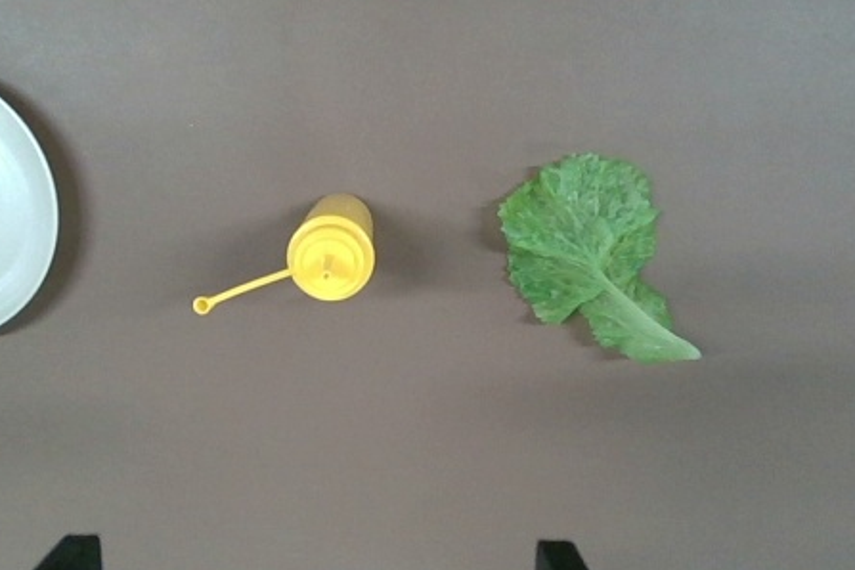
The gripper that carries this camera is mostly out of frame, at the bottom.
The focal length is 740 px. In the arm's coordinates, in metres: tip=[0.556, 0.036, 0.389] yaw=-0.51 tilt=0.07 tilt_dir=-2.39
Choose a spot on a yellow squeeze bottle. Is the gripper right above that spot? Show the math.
Yellow squeeze bottle: at (333, 241)
Where the gripper would land: (365, 274)
Gap right in the image ≈ -0.013 m
Gap up in the image ≈ 0.042 m
Image right, in the arm's axes = (cos(yaw), sin(yaw)) = (cos(-0.51), sin(-0.51)) = (0.873, -0.488)
Image up, in the arm's axes = (-sin(yaw), cos(yaw)) = (0.488, 0.873)
Move = gap right * image right + gap up * image up = -0.013 * (0.873, -0.488) + 0.042 * (0.488, 0.873) = (0.009, 0.043) m
Goal = tip + move = (0.556, 0.036) + (0.009, 0.043) = (0.565, 0.079) m
Length of the move = sqrt(0.009^2 + 0.043^2) = 0.044 m
Lined up (within 0.02 m)? 0.044 >= 0.02, so no
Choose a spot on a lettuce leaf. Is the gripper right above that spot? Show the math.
Lettuce leaf: at (580, 222)
Where the gripper would land: (365, 274)
Gap right in the image ≈ 0.153 m
Gap up in the image ≈ 0.038 m
Image right, in the arm's axes = (cos(yaw), sin(yaw)) = (cos(-0.51), sin(-0.51)) = (0.873, -0.488)
Image up, in the arm's axes = (-sin(yaw), cos(yaw)) = (0.488, 0.873)
Move = gap right * image right + gap up * image up = 0.153 * (0.873, -0.488) + 0.038 * (0.488, 0.873) = (0.152, -0.041) m
Goal = tip + move = (0.556, 0.036) + (0.152, -0.041) = (0.708, -0.005) m
Length of the move = sqrt(0.152^2 + (-0.041)^2) = 0.157 m
Lined up (within 0.02 m)? 0.157 >= 0.02, so no
